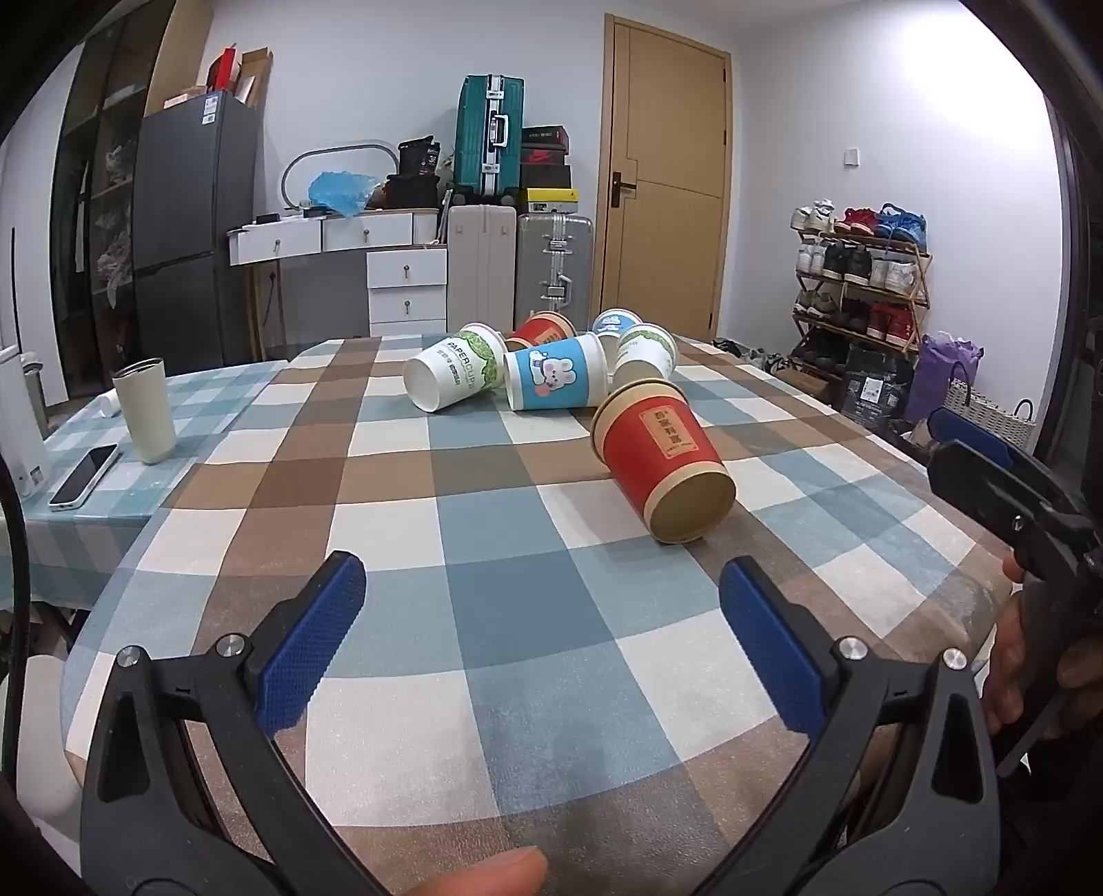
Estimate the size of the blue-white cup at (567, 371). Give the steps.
Actual size ≈ 9.0 cm
Edge pixels: (506, 376), (607, 368)
Size in the image = √((607 - 506)² + (376 - 368)²) = 101 px
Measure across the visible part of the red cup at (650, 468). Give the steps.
Actual size ≈ 5.8 cm
Edge pixels: (621, 489), (704, 432)
Size in the image = √((704 - 621)² + (489 - 432)²) = 101 px
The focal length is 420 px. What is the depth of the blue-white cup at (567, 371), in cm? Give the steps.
Depth = focal length × actual size / size in the image = 420 × 9.0 / 101 = 37.4 cm
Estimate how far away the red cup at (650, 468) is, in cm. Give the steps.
Depth = focal length × actual size / size in the image = 420 × 5.8 / 101 = 24.1 cm
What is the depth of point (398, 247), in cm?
162.6
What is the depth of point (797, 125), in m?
1.75
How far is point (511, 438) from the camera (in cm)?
34.5
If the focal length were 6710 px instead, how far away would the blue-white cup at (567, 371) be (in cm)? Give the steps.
Depth = focal length × actual size / size in the image = 6710 × 9.0 / 101 = 597.9 cm
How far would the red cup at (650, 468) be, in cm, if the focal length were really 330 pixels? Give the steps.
Depth = focal length × actual size / size in the image = 330 × 5.8 / 101 = 19.0 cm
